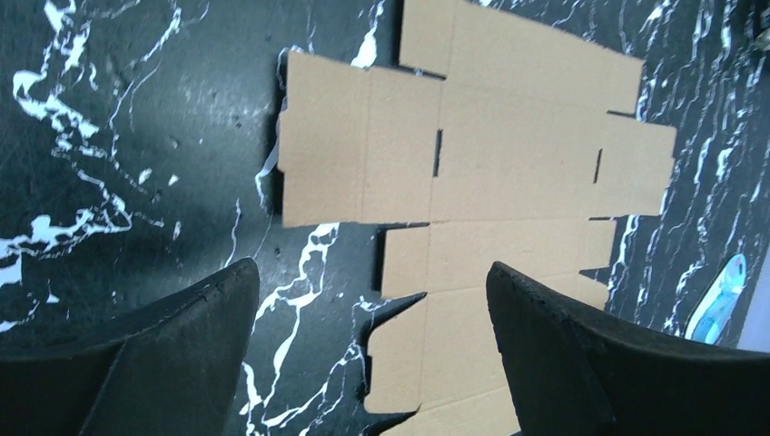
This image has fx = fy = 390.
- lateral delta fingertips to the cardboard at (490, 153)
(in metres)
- 0.082 m right
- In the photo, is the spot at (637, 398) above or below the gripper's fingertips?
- below
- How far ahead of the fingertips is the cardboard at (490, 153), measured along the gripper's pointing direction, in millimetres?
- 132 mm
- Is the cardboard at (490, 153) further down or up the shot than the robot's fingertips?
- up
